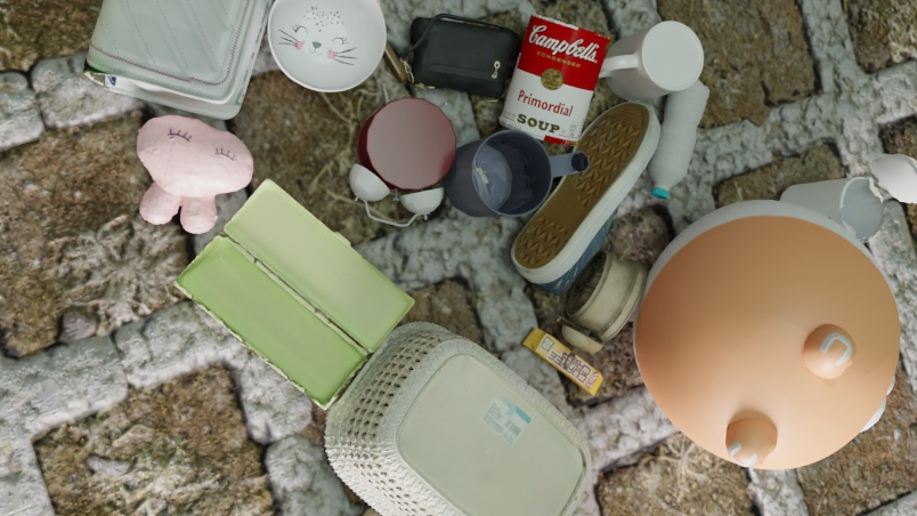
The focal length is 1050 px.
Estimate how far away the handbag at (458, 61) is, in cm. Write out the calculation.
Edges: (409, 40), (517, 60)
Real size ≈ 11.2 cm
Size in pixels = √((517 − 409)² + (60 − 40)²) = 110 px
Depth = focal length × real size / size in pixels = 1050 × 11.2 / 110 = 106.9 cm
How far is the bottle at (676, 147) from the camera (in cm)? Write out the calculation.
Edges: (695, 82), (662, 199)
Real size ≈ 13.4 cm
Size in pixels = √((695 − 662)² + (199 − 82)²) = 122 px
Depth = focal length × real size / size in pixels = 1050 × 13.4 / 122 = 115.3 cm
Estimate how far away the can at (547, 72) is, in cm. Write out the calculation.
Edges: (573, 24), (537, 139)
Real size ≈ 12.3 cm
Size in pixels = √((573 − 537)² + (139 − 24)²) = 121 px
Depth = focal length × real size / size in pixels = 1050 × 12.3 / 121 = 106.7 cm
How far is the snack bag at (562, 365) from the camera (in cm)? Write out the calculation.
Edges: (528, 334), (600, 388)
Real size ≈ 9.5 cm
Size in pixels = √((600 − 528)² + (388 − 334)²) = 90 px
Depth = focal length × real size / size in pixels = 1050 × 9.5 / 90 = 110.8 cm
